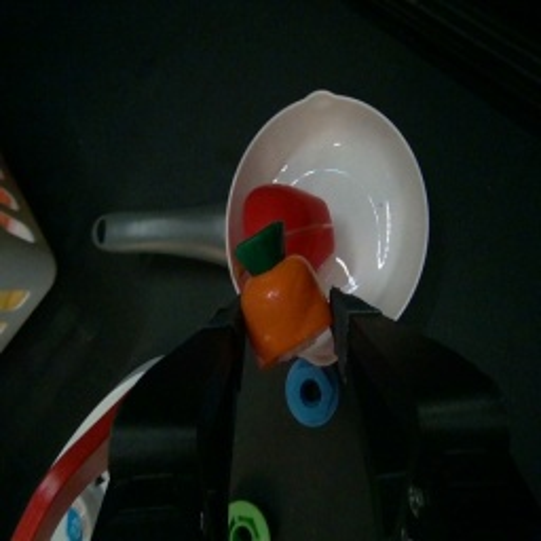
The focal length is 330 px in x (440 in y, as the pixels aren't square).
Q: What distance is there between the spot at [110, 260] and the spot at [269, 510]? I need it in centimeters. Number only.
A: 17
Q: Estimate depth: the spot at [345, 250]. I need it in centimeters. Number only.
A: 19
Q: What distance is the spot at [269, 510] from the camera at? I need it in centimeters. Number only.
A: 19
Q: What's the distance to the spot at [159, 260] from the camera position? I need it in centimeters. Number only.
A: 23
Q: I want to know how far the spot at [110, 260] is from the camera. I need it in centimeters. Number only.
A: 24
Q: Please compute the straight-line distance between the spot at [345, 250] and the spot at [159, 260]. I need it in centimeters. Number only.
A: 13
